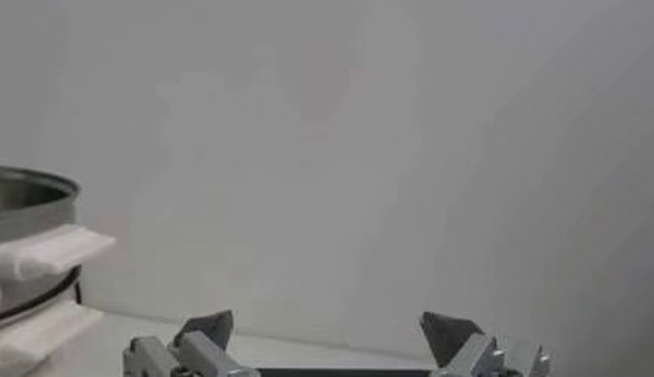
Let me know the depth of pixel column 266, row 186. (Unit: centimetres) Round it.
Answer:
66 centimetres
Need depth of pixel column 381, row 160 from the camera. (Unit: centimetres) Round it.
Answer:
64 centimetres
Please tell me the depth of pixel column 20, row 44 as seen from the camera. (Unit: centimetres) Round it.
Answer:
67 centimetres
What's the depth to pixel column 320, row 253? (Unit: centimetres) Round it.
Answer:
66 centimetres
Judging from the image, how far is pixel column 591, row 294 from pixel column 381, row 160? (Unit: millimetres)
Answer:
309 millimetres
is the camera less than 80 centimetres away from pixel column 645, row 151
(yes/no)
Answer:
yes
